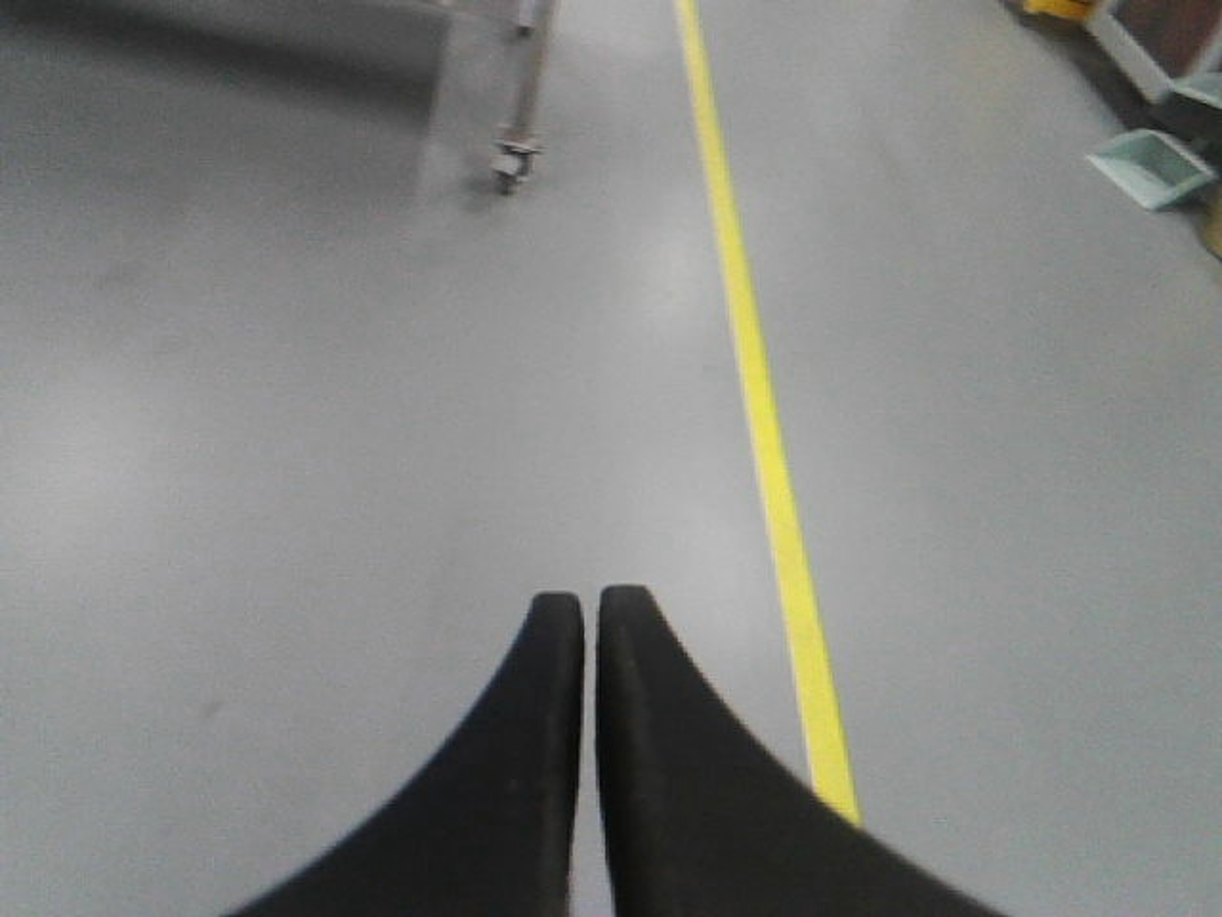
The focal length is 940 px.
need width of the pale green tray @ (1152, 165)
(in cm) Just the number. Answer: 28.2
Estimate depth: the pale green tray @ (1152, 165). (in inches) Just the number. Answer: 111.3
